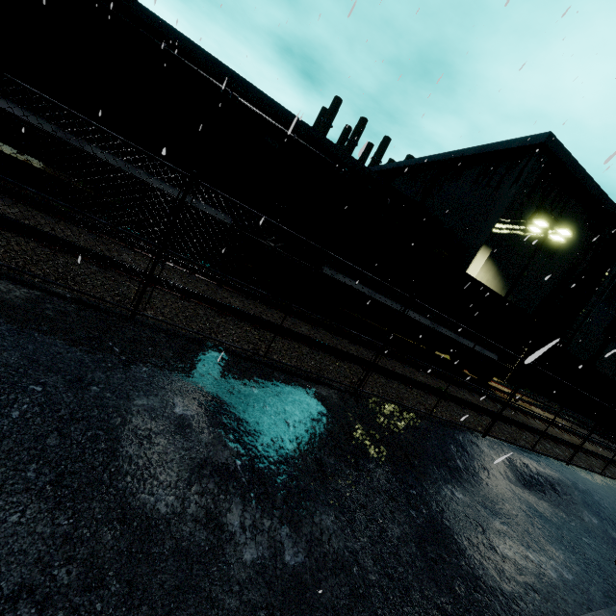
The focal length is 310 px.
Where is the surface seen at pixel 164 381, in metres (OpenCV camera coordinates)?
(-1.64, 0.84, 3.51)

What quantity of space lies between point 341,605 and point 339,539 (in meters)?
0.53

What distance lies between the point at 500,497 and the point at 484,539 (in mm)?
1959

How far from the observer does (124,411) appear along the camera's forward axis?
9.25 ft

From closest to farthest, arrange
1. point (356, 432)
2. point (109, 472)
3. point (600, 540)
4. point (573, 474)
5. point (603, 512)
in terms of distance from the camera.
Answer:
point (109, 472), point (356, 432), point (600, 540), point (603, 512), point (573, 474)

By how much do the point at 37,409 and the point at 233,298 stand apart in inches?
206

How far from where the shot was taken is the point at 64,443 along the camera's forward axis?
2375 mm

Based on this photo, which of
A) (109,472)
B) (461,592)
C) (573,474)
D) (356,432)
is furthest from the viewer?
(573,474)

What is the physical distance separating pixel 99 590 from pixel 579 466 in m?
12.8

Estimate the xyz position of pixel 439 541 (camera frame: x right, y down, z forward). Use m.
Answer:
(1.62, 2.89, 3.81)

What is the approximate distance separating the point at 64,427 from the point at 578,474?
12.6 m

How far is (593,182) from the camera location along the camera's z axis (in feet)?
72.0

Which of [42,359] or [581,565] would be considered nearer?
[42,359]

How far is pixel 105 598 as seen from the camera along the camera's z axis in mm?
1852

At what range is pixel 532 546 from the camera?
15.7ft

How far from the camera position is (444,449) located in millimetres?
6309

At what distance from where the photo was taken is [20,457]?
2.17 m

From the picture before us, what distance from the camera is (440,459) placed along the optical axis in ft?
19.6

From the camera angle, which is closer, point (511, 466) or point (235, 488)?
point (235, 488)

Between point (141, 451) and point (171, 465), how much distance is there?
283 millimetres

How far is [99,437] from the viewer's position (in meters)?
2.53

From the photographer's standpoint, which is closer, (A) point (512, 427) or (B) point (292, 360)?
(B) point (292, 360)

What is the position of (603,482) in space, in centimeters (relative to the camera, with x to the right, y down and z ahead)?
(920, 545, 961)
